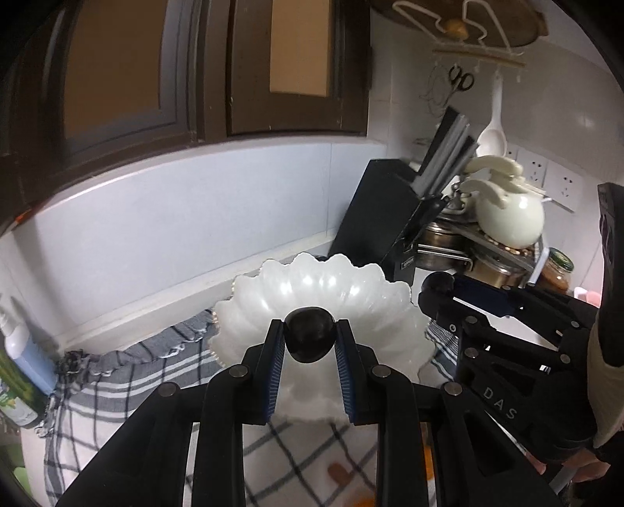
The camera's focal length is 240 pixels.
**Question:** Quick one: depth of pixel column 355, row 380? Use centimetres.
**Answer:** 7.3 centimetres

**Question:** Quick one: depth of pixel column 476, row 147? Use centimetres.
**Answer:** 25.3 centimetres

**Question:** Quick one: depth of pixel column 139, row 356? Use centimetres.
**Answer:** 27.6 centimetres

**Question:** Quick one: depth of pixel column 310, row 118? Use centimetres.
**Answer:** 42.7 centimetres

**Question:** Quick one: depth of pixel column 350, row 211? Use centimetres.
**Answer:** 41.3 centimetres

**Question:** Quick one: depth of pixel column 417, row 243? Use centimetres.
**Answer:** 40.8 centimetres

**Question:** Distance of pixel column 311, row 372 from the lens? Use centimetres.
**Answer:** 29.1 centimetres

